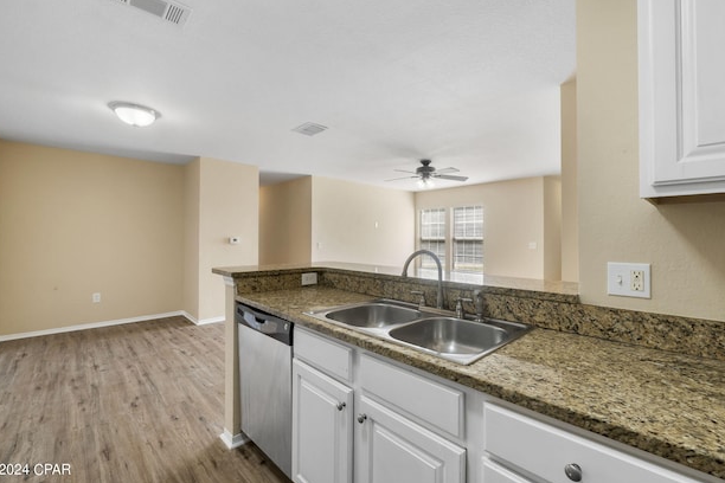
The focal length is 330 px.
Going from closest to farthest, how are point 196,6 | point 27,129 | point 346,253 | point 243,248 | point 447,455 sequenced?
point 447,455 < point 196,6 < point 27,129 < point 243,248 < point 346,253

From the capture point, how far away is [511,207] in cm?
699

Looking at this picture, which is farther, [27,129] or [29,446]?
[27,129]

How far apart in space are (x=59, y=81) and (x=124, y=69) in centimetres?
63

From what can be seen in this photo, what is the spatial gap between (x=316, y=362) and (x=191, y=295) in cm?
429

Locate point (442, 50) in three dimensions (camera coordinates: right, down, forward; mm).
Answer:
(519, -1239, 2114)

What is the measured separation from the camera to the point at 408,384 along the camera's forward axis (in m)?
1.08

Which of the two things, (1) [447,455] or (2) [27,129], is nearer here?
(1) [447,455]

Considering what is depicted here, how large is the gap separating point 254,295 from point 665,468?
1.90m

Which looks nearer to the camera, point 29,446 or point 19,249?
point 29,446

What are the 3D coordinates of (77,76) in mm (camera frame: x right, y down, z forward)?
(-2085, -1211, 2414)

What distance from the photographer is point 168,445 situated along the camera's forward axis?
2.05 metres

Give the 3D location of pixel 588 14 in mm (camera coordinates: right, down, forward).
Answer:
(849, -853, 1223)

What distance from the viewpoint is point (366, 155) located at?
488 cm

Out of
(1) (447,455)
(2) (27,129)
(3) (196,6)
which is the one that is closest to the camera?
(1) (447,455)

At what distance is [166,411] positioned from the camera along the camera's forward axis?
2.45 metres

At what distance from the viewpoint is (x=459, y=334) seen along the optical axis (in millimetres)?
1520

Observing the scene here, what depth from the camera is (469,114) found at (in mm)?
3219

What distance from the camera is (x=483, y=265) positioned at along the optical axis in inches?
297

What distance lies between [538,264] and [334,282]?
5742 mm

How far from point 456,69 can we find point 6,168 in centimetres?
530

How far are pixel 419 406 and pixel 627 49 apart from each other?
142cm

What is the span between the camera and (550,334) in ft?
4.13
